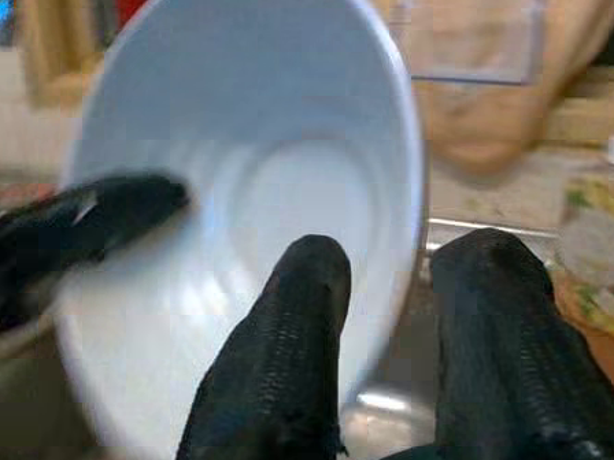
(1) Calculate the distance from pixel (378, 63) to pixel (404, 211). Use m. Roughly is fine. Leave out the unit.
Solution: 0.05
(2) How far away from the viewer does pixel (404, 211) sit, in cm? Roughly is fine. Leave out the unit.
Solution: 15
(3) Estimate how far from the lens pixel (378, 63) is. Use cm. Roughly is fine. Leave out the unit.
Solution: 17
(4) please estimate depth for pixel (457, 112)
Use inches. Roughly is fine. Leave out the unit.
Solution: 20
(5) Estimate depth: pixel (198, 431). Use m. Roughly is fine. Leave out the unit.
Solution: 0.06
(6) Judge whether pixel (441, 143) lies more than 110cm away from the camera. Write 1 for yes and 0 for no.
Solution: 0
